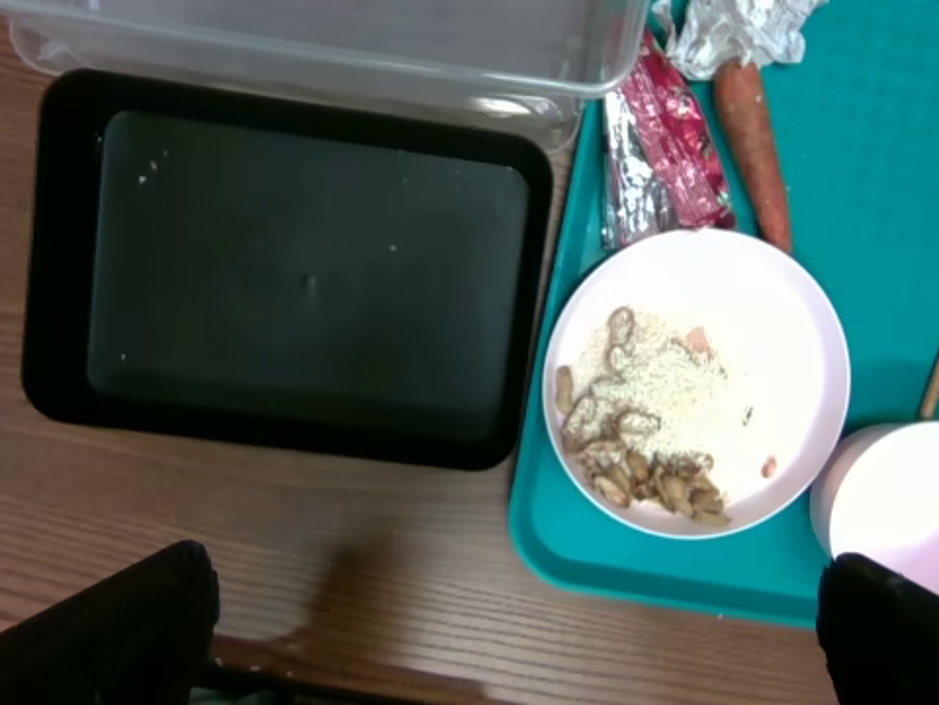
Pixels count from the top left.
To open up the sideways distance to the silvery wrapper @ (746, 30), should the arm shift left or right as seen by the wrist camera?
left
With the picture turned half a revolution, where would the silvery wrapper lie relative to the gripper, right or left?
left
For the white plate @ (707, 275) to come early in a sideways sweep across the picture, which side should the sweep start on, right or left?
right
